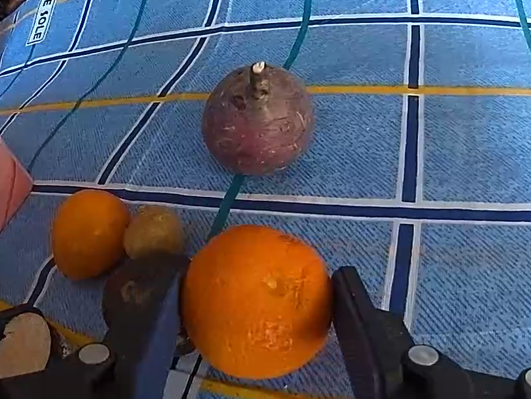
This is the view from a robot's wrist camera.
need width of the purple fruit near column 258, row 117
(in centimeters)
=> About 4.5cm
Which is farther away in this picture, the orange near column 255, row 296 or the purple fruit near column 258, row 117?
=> The purple fruit
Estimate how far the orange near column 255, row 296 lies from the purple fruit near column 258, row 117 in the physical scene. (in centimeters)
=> About 7.8cm
